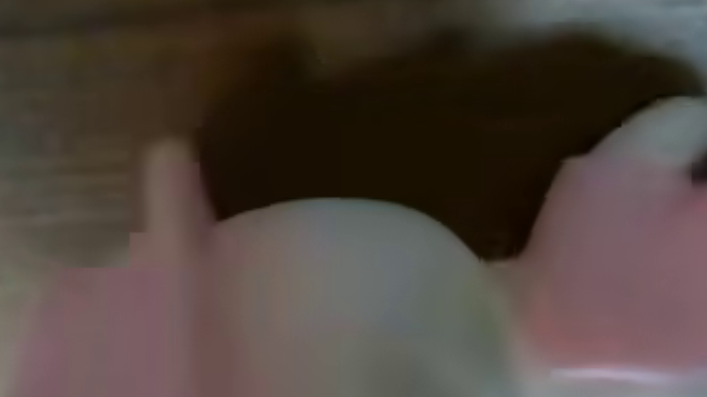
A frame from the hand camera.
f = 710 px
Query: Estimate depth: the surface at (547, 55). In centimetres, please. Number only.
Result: 9.2
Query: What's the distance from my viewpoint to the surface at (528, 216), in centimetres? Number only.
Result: 10.7
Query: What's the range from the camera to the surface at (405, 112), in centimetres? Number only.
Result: 9.4
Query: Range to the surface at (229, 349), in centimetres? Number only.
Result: 7.8
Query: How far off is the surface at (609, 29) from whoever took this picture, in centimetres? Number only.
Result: 9.0
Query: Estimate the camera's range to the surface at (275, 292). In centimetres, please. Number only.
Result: 8.0
